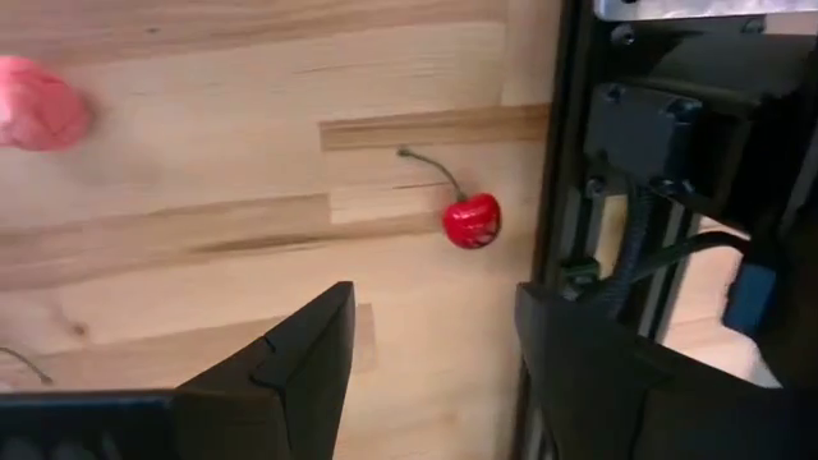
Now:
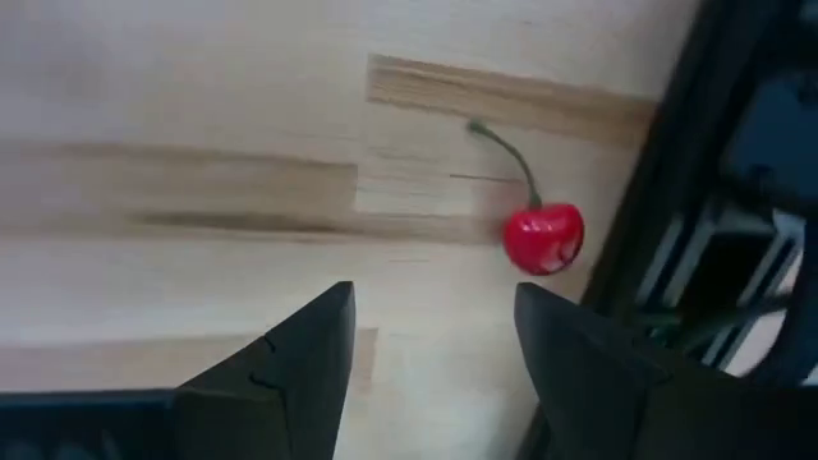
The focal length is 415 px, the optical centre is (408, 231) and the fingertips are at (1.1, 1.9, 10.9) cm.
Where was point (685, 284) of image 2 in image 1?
[596, 239]
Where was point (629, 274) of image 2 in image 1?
[553, 238]
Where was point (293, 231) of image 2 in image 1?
[294, 244]
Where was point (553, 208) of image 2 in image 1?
[474, 199]
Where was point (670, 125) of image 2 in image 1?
[557, 121]
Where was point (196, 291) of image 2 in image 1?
[237, 292]
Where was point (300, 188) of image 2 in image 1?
[293, 215]
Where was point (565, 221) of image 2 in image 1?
[484, 207]
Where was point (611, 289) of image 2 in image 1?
[545, 254]
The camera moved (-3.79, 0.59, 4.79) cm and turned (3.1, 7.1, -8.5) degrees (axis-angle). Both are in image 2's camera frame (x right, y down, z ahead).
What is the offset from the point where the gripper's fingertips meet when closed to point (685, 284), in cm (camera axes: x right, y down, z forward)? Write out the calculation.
Same point in image 1: (596, 239)
Lens distortion: small
Without the rotation = (596, 239) rotated by (-3.1, -7.1, 8.5) degrees = (533, 283)
Parallax in x = 533 − 685 = -152 px
Pixels from centre = 533 − 408 = 125 px
Depth = (focal length × move right − pixels from centre × move ahead) ÷ parallax = (415 × (-3.79) − 125 × 4.79) ÷ (-152) = (-1572.85 − 598.75) ÷ (-152) = -2171.6 ÷ (-152) = 14.3 cm
Right of the camera ≈ 9.7 cm
Down from the camera ≈ 1.8 cm
Offset = (right, down, depth) − fingertips = (9.7, 1.8, 14.3) − (1.1, 1.9, 10.9) = (8.6, -0.1, 3.4) cm
If I closed now, would that point be between the fingertips? no
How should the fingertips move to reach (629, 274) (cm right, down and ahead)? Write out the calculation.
Same point in image 1: (553, 238)
Lens distortion: small
Without the rotation = (553, 238) rotated by (-3.1, -7.1, 8.5) degrees = (494, 277)
Parallax in x = 494 − 629 = -135 px
Pixels from centre = 494 − 408 = 86 px
Depth = (focal length × move right − pixels from centre × move ahead) ÷ parallax = (415 × (-3.79) − 86 × 4.79) ÷ (-135) = (-1572.85 − 411.94) ÷ (-135) = -1984.79 ÷ (-135) = 14.7 cm
Right of the camera = (x − centre x) × depth ÷ focal length = (629 − 408) × 14.7 ÷ 415 = 7.8 cm
Down from the camera = (y − centre y) × depth ÷ focal length = (274 − 231) × 14.7 ÷ 415 = 1.5 cm
Offset = (right, down, depth) − fingertips = (7.8, 1.5, 14.7) − (1.1, 1.9, 10.9) = (6.7, -0.4, 3.8) cm
If I closed now, would that point be between the fingertips? no
